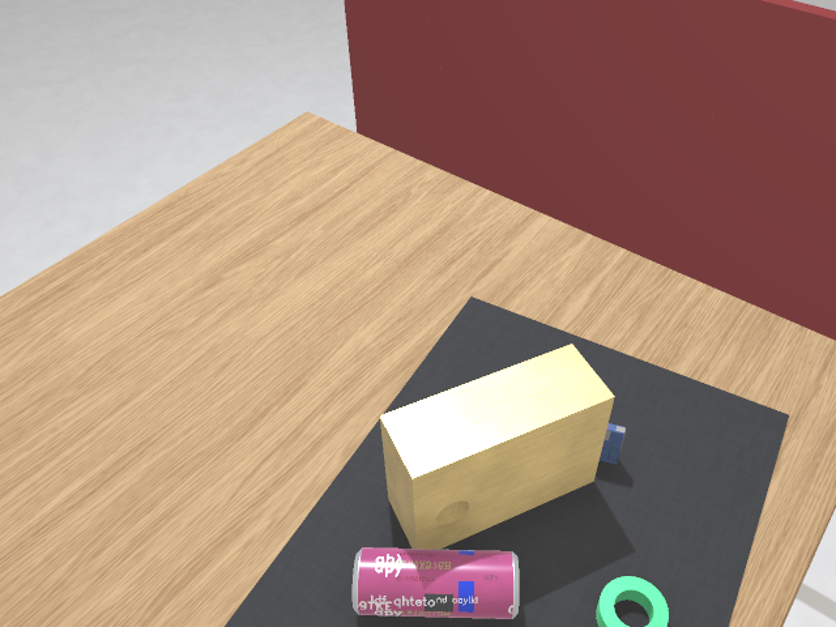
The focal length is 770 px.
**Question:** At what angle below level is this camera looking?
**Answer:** Approximately 45 degrees.

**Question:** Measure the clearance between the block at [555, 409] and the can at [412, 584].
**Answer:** Approximately 7mm.

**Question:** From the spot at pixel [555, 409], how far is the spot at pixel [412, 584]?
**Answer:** Approximately 182mm.

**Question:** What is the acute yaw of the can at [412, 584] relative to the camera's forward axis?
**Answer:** Approximately 85 degrees.

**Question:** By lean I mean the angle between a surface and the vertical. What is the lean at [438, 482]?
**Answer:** Approximately 0 degrees.

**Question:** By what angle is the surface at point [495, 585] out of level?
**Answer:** Approximately 28 degrees.

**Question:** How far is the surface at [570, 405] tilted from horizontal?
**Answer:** Approximately 1 degree.

